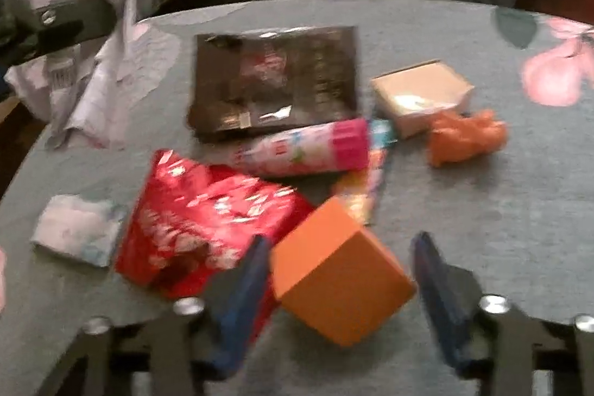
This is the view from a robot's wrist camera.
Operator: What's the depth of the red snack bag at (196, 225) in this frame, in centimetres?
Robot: Depth: 13.0 centimetres.
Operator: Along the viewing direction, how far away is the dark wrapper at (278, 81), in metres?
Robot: About 0.157 metres.
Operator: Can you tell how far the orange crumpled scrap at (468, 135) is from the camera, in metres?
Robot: 0.154 metres.
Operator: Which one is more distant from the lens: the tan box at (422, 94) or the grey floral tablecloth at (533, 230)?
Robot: Farther: the tan box
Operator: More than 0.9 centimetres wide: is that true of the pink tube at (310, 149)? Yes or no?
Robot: yes
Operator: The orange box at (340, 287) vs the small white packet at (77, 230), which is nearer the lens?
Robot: the orange box
